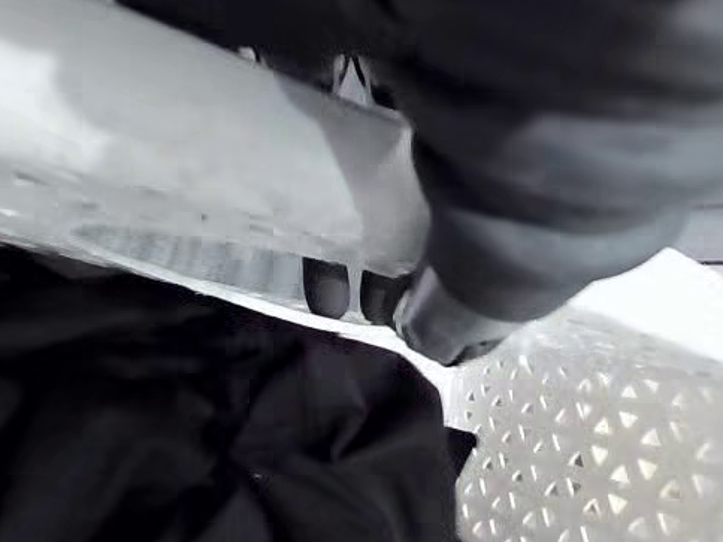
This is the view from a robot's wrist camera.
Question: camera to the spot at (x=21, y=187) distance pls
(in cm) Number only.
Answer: 6.8

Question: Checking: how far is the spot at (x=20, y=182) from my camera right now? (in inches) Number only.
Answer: 2.6

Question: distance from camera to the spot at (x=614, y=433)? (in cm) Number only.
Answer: 18.4

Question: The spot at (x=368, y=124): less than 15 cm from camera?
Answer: yep

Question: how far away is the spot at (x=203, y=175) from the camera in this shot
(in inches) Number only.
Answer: 2.5

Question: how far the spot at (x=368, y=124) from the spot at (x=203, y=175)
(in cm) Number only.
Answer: 2.5

